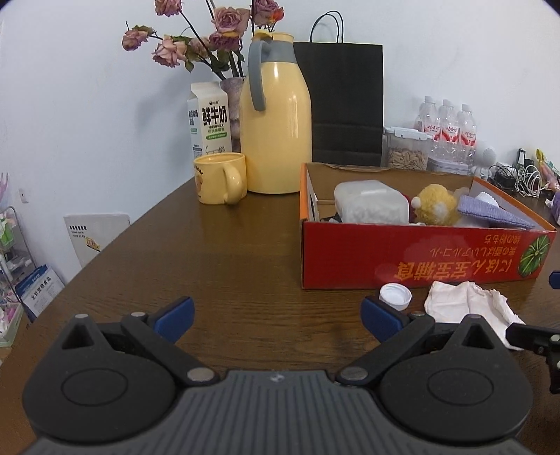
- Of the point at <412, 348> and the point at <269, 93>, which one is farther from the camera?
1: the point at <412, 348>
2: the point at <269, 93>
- 2
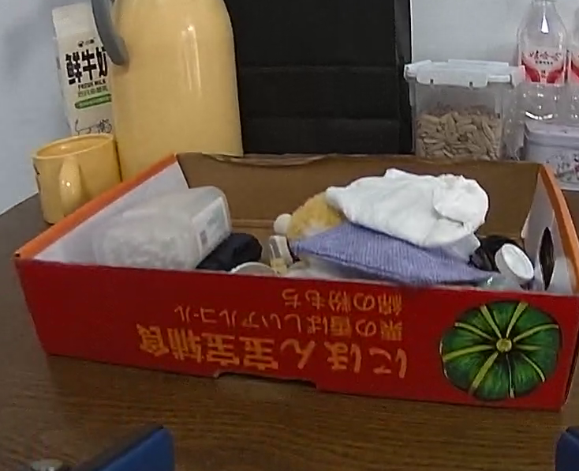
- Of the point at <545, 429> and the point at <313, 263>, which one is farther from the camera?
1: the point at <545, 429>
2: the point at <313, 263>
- 2
